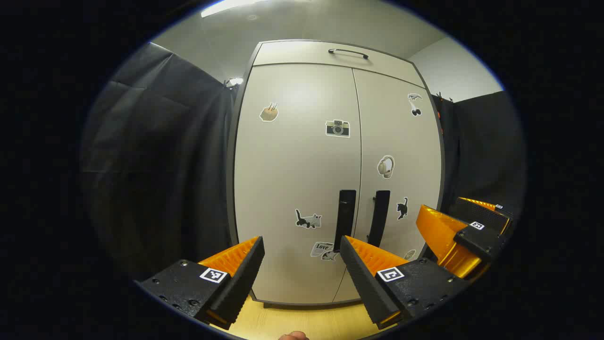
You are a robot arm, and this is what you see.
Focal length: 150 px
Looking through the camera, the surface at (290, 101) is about 26 cm away.
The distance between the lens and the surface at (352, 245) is 12 cm.
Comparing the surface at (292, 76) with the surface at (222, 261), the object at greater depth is the surface at (292, 76).
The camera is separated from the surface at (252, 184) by 26 cm.
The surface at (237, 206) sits 26 cm from the camera.
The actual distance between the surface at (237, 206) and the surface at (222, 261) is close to 19 cm.
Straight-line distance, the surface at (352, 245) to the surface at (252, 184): 20 cm.
